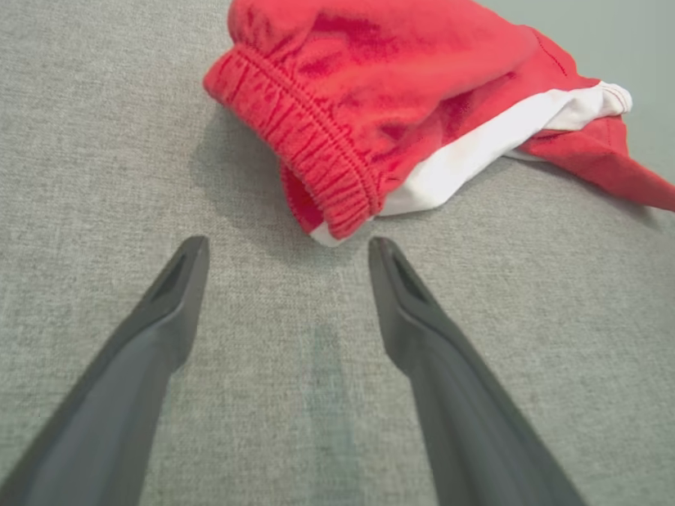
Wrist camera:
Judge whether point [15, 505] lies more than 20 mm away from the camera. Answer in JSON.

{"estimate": true}

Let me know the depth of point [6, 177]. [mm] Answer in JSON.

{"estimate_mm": 108}

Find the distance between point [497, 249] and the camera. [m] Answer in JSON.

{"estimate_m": 0.183}

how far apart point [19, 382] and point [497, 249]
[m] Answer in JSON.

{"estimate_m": 0.177}

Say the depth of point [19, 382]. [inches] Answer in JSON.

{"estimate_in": 3.4}

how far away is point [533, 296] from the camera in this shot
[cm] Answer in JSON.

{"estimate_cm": 17.6}

